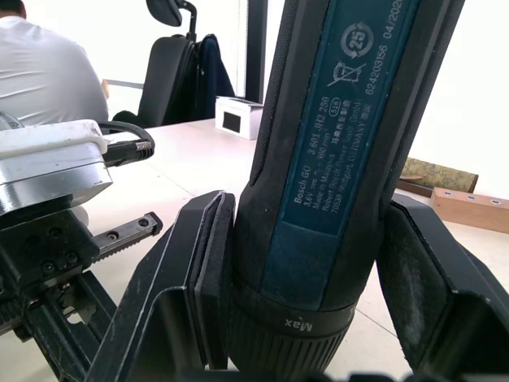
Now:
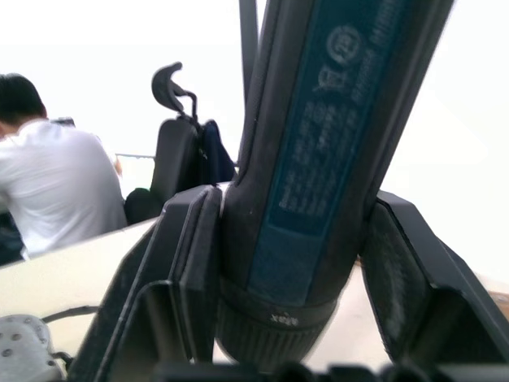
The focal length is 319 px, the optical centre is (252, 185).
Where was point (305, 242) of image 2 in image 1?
on the gripper
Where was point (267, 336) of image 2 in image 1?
on the gripper
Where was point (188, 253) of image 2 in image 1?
on the gripper
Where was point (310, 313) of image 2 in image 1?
on the gripper
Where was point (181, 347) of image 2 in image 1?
on the gripper
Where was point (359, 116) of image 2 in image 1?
on the gripper
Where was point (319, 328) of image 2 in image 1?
on the gripper
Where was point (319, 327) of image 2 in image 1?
on the gripper
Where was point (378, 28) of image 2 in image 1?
on the gripper
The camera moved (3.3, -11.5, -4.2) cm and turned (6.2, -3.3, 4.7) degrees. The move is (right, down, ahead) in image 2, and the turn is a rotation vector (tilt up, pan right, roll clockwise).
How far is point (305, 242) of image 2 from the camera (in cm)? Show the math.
Match in image 1: it moves with the camera, so can't triangulate
Depth by eye ≈ 7.1 cm
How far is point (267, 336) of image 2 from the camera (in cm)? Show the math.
Match in image 1: it moves with the camera, so can't triangulate
Depth by eye ≈ 8.3 cm
